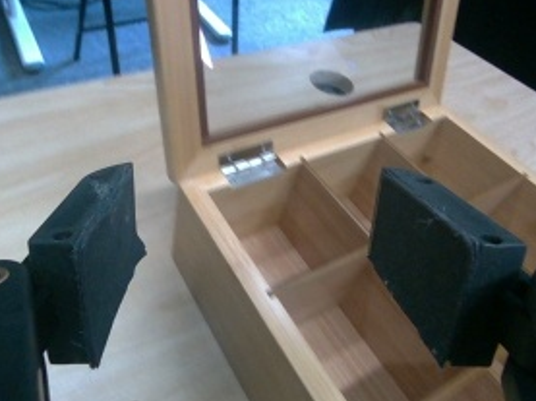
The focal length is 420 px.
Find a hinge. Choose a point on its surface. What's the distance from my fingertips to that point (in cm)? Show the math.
Where the fingertips would meet: pixel (252, 210), depth ≈ 11.4 cm
Hinge: pixel (248, 165), depth ≈ 25.2 cm
Ahead = object depth − fingertip depth = 25.2 − 11.4 = 13.8 cm
Right of the fingertips ≈ 0.9 cm
Down from the fingertips ≈ -1.8 cm
Total distance = √(ahead² + right² + down²) = √(13.8² + 0.9² + (-1.8)²) = 13.9 cm
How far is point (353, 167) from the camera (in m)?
0.30
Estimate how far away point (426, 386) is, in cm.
22.5
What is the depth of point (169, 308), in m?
0.26
